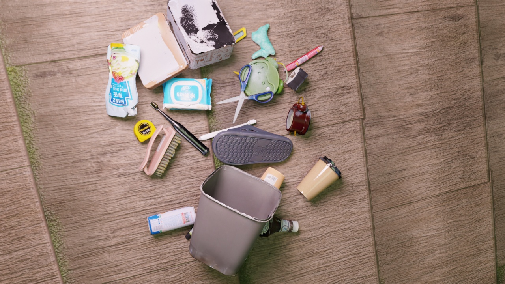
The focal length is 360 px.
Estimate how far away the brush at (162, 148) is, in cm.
100.7
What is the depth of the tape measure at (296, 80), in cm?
109.4
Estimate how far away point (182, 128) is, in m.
1.021
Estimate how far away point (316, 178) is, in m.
1.093
